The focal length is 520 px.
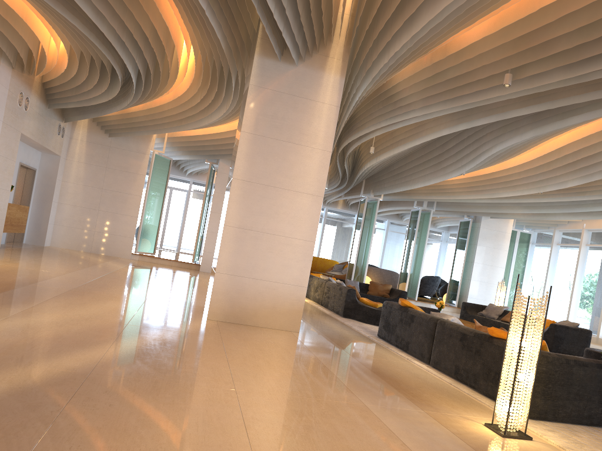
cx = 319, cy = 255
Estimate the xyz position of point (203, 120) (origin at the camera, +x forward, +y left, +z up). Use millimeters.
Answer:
(11642, 2589, 3029)

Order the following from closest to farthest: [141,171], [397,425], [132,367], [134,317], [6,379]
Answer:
[6,379] < [397,425] < [132,367] < [134,317] < [141,171]

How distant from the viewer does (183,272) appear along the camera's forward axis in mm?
14266

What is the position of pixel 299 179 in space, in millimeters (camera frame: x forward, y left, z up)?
(7011, 263, 1025)

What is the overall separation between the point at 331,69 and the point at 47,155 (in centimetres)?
1096

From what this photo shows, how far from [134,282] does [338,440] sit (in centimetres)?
743

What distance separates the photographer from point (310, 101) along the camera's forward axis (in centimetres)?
701

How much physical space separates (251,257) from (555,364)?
3.92m

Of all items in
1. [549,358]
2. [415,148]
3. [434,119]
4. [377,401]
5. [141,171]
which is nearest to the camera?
[377,401]

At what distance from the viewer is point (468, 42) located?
6.33m

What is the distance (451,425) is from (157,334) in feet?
9.83

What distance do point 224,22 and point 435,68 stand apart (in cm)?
289

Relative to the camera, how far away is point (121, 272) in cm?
1123

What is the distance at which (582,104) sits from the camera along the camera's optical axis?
6.97m

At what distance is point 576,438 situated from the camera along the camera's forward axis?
407 centimetres

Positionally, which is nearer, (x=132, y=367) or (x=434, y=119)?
(x=132, y=367)

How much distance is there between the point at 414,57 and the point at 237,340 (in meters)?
4.27

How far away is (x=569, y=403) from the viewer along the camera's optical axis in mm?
4461

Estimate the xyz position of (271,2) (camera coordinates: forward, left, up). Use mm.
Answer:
(5397, 488, 2621)

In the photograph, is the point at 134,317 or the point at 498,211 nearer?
the point at 134,317

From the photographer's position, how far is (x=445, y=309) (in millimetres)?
18432

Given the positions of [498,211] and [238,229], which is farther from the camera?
[498,211]

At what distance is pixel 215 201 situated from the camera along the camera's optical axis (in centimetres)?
1615
